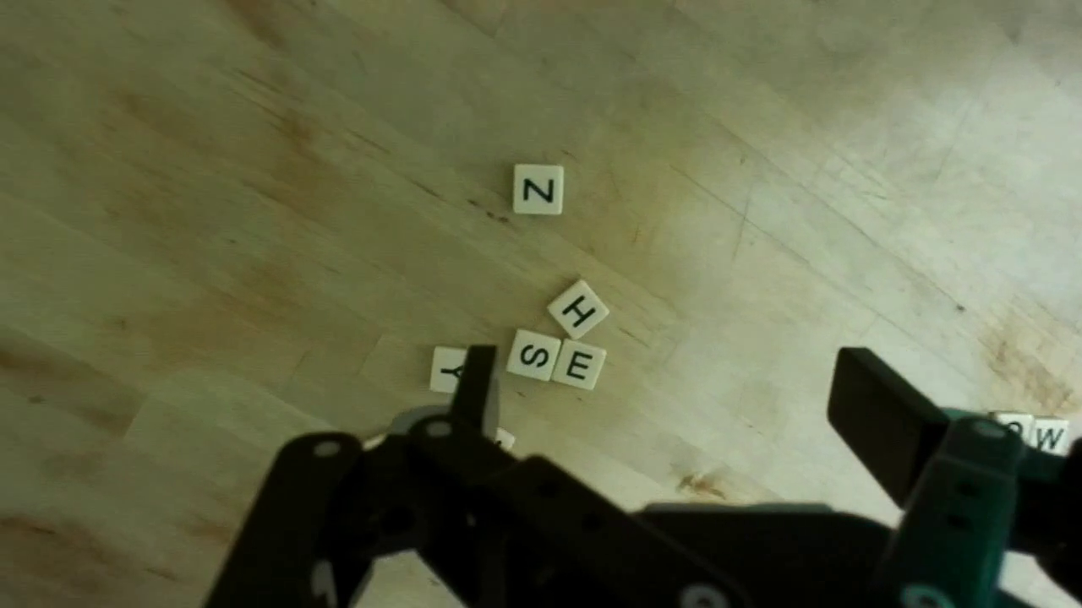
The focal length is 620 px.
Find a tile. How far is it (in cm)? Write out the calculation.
Location: (576, 309)
Edge pixels: (561, 325), (596, 295)
Span in pixels = sqrt((596 - 561)^2 + (325 - 295)^2) = 46 px
True span: about 1.9 cm
Depth = focal length * true span / span in pixels = 620 * 1.9 / 46 = 25.6 cm
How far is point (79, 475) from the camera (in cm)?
24.9
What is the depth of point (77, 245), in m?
0.23
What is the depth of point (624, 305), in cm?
25.8
